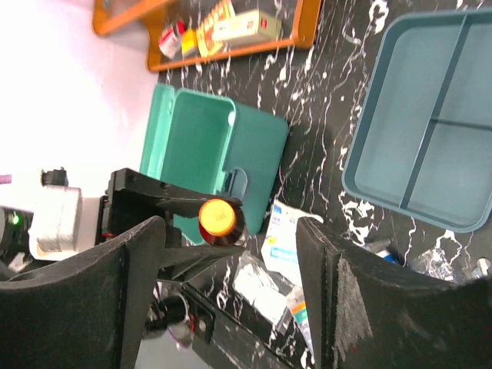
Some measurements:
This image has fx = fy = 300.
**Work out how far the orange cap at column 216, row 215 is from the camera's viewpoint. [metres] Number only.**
0.256

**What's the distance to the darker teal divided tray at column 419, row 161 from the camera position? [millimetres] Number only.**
343

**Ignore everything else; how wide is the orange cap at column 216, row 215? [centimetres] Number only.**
3.0

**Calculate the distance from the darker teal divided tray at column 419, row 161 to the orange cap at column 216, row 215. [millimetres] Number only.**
245

